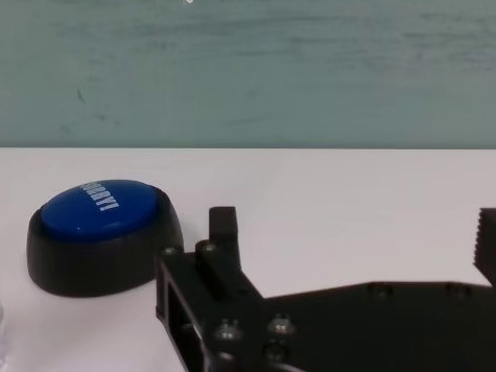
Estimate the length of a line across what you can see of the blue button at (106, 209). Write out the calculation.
Actual size ≈ 6.2 cm
Edges: (43, 222), (156, 199)
Size in the image = √((156 - 43)² + (222 - 199)²) = 115 px
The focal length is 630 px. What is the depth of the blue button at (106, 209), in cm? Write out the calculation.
Depth = focal length × actual size / size in the image = 630 × 6.2 / 115 = 34.0 cm
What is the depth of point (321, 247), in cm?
35.4
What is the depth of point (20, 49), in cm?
54.1
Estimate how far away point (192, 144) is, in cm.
52.7
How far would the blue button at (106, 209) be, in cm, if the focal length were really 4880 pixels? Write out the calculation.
Depth = focal length × actual size / size in the image = 4880 × 6.2 / 115 = 263.1 cm
